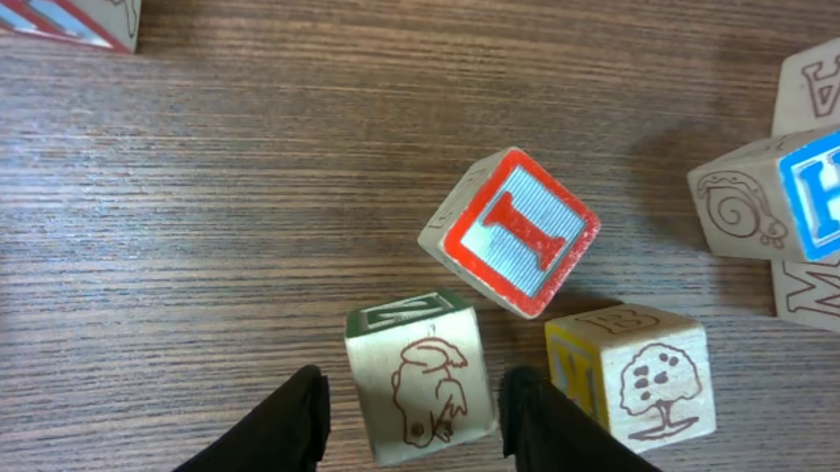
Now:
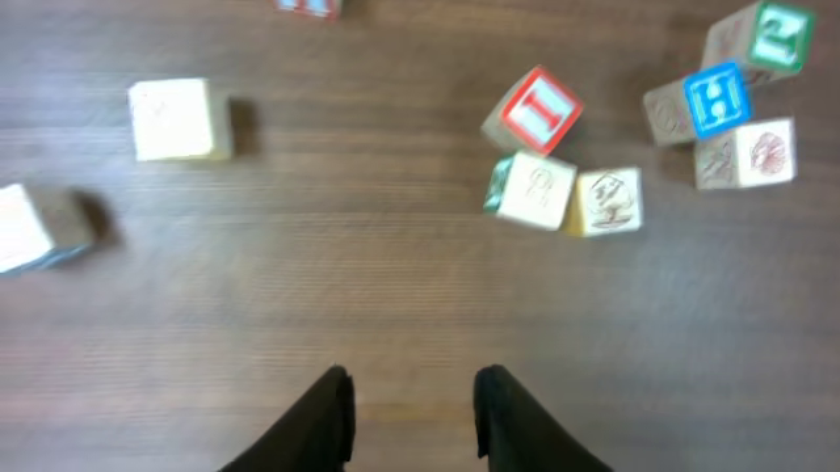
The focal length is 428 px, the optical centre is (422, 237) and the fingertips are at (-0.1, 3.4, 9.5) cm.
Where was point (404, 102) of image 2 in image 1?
[272, 200]
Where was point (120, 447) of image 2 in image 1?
out of view
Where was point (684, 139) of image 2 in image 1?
[774, 254]
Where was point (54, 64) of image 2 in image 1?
out of view
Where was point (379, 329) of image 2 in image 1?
out of view
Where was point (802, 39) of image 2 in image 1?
out of view
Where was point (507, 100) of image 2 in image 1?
[457, 203]
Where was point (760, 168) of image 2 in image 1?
out of view
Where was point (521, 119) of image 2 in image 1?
[486, 250]
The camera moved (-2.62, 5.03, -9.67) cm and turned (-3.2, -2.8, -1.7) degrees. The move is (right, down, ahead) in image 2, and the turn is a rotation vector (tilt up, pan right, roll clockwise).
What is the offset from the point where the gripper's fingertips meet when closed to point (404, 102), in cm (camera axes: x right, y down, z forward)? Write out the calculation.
In image 1: (272, 200)
Lens distortion: small
With the camera's turn undone = (272, 200) rotated by (3.2, 2.8, 1.7) degrees = (296, 172)
Shift in x = 296 − 404 = -108 px
Pixels from centre = 296 − 422 = -126 px
Depth = (focal length × move right − pixels from centre × move ahead) / shift = (428 × (-2.62) − (-126) × (-9.67)) / (-108) = (-1121.36 − 1218.42) / (-108) = -2339.78 / (-108) = 21.7 cm
Right of the camera = (x − centre x) × depth / focal length = (404 − 422) × 21.7 / 428 = -0.9 cm
Down from the camera = (y − centre y) × depth / focal length = (102 − 237) × 21.7 / 428 = -6.8 cm
From the fingertips = (right, down, depth) − fingertips = (-0.9, -6.8, 21.7) − (-0.1, 3.4, 9.5) = (-0.8, -10.2, 12.2) cm
Between the fingers? no
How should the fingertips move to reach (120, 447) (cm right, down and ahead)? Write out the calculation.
In image 1: out of view, so can't triangulate
Depth ≈ 21.2 cm
Right of the camera ≈ -15.2 cm
Down from the camera ≈ 10.6 cm
From the fingertips = (right, down, depth) − fingertips = (-15.2, 10.6, 21.2) − (-0.1, 3.4, 9.5) = (-15.1, 7.2, 11.7) cm
Between the fingers? no
